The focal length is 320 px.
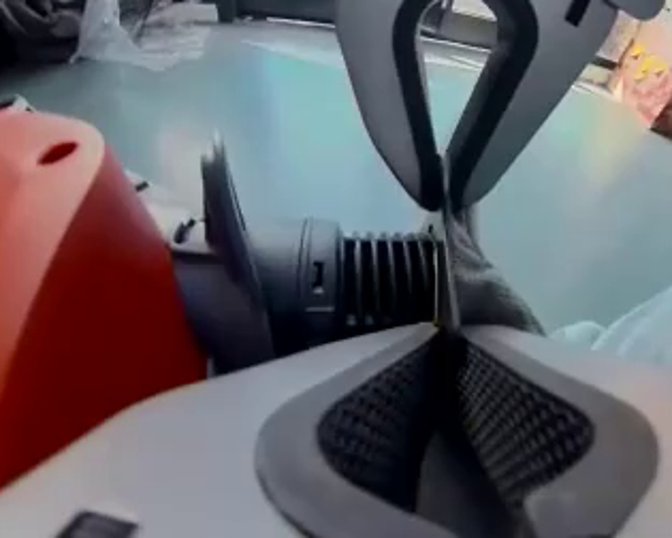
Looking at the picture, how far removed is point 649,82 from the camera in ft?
2.799

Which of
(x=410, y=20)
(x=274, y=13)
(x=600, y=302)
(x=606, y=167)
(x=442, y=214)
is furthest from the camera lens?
(x=274, y=13)

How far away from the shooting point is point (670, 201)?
68.6cm

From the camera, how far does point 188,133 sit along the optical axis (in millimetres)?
800

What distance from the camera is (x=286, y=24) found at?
1211 millimetres

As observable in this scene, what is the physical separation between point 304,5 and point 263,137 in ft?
2.873

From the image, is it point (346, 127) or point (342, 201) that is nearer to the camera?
point (342, 201)

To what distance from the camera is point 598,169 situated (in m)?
0.760

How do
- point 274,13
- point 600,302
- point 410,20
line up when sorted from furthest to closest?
point 274,13, point 600,302, point 410,20

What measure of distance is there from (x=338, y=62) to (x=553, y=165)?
0.841m

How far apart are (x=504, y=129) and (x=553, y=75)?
0.025 metres

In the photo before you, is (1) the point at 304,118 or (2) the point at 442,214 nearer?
(2) the point at 442,214

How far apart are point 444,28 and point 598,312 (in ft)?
4.457

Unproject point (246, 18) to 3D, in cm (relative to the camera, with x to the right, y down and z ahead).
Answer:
(-49.0, -108.3, 122.9)

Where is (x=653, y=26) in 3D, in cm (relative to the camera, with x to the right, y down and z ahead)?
(142.9, -107.1, 71.3)

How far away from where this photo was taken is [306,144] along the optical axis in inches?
31.17

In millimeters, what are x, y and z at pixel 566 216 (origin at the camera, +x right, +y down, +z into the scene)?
(571, -106, 668)

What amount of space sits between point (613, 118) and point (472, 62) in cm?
71.4

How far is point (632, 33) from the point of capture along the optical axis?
87.6cm

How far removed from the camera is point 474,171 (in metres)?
0.101

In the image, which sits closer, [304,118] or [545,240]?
[545,240]

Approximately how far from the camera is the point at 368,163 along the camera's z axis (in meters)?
0.760

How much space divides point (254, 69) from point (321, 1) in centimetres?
53.9
